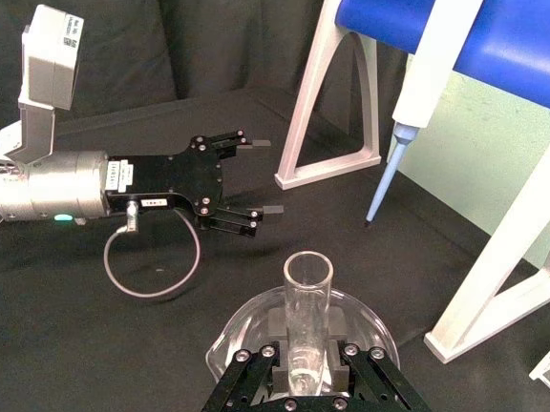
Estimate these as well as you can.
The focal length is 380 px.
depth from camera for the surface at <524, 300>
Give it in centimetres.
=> approximately 35.5 centimetres
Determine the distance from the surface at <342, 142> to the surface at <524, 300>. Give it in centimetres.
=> approximately 34.5 centimetres
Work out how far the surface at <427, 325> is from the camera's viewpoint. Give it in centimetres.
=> approximately 35.2 centimetres
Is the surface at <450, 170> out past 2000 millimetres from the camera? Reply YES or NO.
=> NO
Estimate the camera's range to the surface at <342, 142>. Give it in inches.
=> approximately 24.0 inches
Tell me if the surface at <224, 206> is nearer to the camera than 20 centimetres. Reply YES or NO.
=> NO
